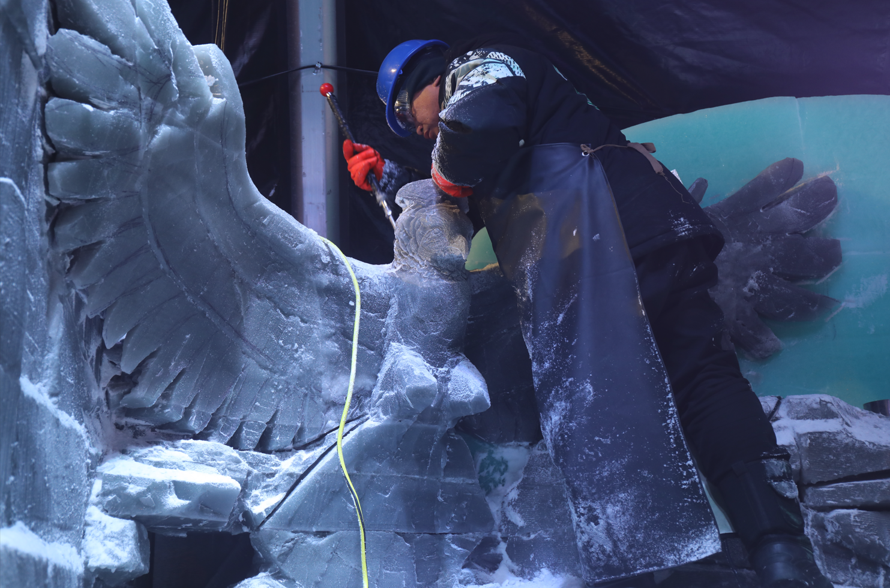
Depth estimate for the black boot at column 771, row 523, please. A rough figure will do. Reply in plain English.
The black boot at column 771, row 523 is at a depth of 2.1 meters.

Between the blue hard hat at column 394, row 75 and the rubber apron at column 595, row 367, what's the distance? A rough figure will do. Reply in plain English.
The vector from the blue hard hat at column 394, row 75 to the rubber apron at column 595, row 367 has a length of 1.1 meters.

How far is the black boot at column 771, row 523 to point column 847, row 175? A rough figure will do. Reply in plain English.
The estimated distance from point column 847, row 175 to the black boot at column 771, row 523 is 1.6 meters.

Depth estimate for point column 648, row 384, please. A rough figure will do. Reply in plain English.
Looking through the camera, point column 648, row 384 is about 2.2 meters away.

